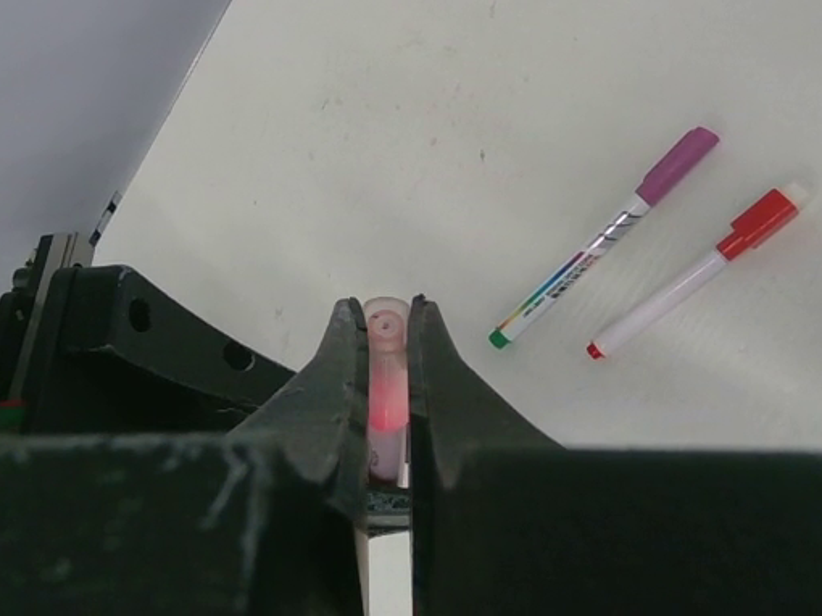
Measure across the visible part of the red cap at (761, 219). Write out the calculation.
True size: about 3.4 cm
Endpoints: (721, 252), (789, 198)
Size in the image = sqrt((789 - 721)^2 + (252 - 198)^2) = 87 px
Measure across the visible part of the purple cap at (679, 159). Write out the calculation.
True size: about 4.1 cm
Endpoints: (641, 198), (709, 131)
Size in the image = sqrt((709 - 641)^2 + (198 - 131)^2) = 95 px
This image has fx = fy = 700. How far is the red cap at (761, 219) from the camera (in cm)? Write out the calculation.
Distance from the camera = focal length * true size / size in the image = 700 * 3.4 / 87 = 27.4 cm
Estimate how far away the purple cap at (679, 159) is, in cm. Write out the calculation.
Distance from the camera = focal length * true size / size in the image = 700 * 4.1 / 95 = 30.2 cm
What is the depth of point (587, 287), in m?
0.329
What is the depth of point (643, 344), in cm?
30.9
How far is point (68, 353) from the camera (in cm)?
14.4
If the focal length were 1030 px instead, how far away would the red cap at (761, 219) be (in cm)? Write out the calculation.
Distance from the camera = focal length * true size / size in the image = 1030 * 3.4 / 87 = 40.3 cm
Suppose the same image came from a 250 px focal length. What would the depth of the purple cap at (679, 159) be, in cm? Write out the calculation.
Distance from the camera = focal length * true size / size in the image = 250 * 4.1 / 95 = 10.8 cm
